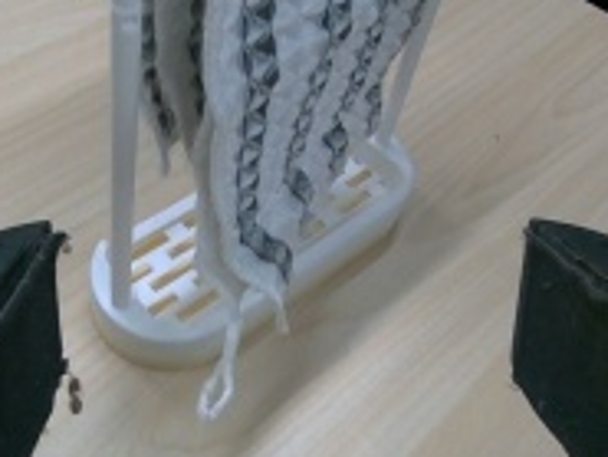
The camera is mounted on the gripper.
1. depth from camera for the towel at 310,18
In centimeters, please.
19.4
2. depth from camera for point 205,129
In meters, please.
0.187
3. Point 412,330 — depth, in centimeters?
32.1
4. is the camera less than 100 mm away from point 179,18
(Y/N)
N
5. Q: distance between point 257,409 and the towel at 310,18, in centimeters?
15.8
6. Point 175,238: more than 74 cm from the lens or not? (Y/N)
N
